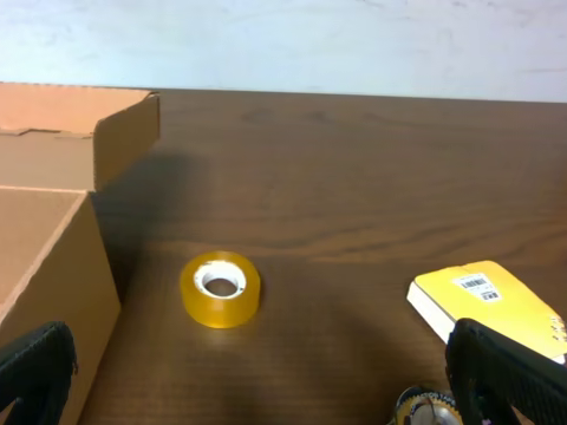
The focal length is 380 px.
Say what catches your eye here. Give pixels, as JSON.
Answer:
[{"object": "yellow tape roll", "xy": [222, 289]}]

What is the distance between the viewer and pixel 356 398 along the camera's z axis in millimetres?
225

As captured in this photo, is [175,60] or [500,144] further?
[175,60]

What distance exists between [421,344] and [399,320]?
0.066 ft

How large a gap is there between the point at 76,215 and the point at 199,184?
0.196 m

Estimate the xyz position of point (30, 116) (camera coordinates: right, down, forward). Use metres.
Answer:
(-0.213, -0.081, 0.305)

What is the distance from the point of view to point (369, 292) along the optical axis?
28.9cm

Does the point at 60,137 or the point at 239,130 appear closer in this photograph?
the point at 60,137

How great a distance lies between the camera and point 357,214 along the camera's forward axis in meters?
0.360

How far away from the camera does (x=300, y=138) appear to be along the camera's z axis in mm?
467

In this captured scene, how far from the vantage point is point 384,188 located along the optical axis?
397 millimetres

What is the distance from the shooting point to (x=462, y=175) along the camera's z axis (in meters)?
0.427

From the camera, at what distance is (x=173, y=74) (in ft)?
1.815

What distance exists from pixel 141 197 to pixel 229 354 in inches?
7.26

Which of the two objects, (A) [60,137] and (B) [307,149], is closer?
(A) [60,137]

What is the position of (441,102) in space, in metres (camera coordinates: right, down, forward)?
(0.235, -0.165, 0.587)

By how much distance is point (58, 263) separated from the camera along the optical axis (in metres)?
0.169

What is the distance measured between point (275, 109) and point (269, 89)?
2.67 inches
